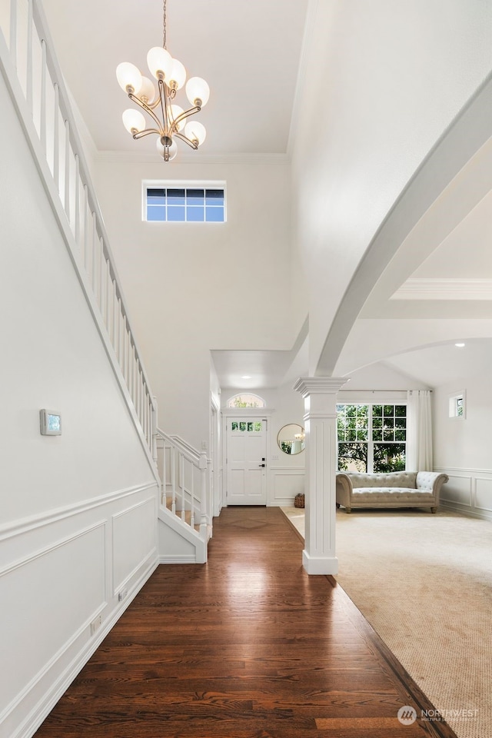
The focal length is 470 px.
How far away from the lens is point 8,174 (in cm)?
194

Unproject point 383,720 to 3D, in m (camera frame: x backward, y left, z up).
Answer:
(-2.13, -0.63, -1.60)

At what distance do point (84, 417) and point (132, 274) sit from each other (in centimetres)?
428

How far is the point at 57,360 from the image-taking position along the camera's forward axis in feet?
7.79

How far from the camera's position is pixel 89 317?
288 cm

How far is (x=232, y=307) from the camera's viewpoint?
6539mm

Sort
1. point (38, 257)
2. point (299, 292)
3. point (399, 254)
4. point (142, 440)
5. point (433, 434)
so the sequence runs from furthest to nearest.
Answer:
point (433, 434) > point (299, 292) > point (142, 440) > point (399, 254) > point (38, 257)

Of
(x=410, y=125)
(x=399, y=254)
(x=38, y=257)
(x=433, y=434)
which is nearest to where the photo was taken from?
(x=410, y=125)

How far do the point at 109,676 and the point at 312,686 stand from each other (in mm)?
1080

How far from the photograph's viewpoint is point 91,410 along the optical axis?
9.41 feet

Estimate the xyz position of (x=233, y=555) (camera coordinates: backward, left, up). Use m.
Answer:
(-5.29, 0.14, -2.11)

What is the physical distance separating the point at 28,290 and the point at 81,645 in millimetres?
1953

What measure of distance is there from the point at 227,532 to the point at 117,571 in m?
3.67

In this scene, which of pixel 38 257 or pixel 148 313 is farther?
pixel 148 313

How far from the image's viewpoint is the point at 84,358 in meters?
2.78

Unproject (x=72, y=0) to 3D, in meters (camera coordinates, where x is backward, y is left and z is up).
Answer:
(-4.52, 1.68, 3.56)

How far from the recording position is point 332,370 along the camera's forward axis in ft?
14.9

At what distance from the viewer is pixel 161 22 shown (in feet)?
15.6

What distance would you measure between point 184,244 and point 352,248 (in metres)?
4.20

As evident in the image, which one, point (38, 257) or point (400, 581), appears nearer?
point (38, 257)

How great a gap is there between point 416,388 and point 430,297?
21.8 feet

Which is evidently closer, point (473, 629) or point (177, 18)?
point (473, 629)

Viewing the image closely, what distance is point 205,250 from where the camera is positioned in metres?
6.67
